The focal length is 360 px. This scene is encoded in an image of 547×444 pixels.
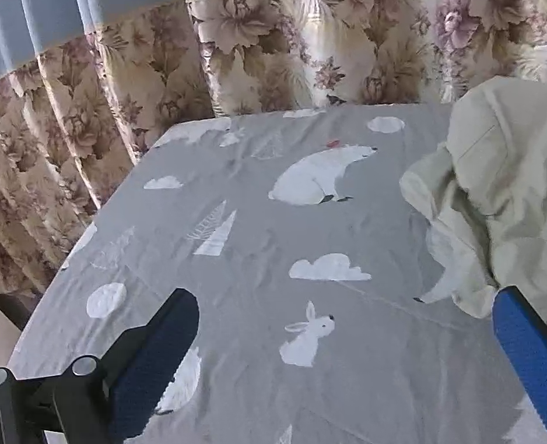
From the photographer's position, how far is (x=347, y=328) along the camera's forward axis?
0.296 meters

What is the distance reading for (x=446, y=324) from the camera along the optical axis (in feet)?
0.888

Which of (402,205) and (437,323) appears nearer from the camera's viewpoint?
(437,323)

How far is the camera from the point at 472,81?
56.1 centimetres

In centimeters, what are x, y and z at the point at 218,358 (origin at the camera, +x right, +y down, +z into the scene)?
(-5.2, 12.0, 30.3)

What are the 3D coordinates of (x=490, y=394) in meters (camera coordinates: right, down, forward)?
(0.155, 0.136, 0.213)

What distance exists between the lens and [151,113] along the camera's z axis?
0.689 m

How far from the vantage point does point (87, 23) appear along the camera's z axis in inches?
23.14

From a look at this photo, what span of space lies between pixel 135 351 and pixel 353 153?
1.481 ft

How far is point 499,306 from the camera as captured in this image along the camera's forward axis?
0.334ft

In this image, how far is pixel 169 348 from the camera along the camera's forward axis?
9.8 centimetres

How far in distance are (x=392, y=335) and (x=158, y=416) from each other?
21.3cm

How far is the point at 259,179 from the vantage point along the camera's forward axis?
0.492m

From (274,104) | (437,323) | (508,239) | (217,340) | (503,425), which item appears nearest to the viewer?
(503,425)

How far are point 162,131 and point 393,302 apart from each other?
60.6 centimetres

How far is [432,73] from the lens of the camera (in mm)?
609

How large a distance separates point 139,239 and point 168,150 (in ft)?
0.768

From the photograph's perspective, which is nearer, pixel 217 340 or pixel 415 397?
pixel 415 397

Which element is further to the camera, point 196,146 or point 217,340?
point 196,146

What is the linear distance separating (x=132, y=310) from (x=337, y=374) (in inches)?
8.91

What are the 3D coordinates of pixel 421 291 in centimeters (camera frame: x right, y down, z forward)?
(13.1, 6.5, 30.3)

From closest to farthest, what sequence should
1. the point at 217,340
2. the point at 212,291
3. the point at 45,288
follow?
the point at 217,340 → the point at 212,291 → the point at 45,288

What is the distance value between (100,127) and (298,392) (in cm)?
80.0
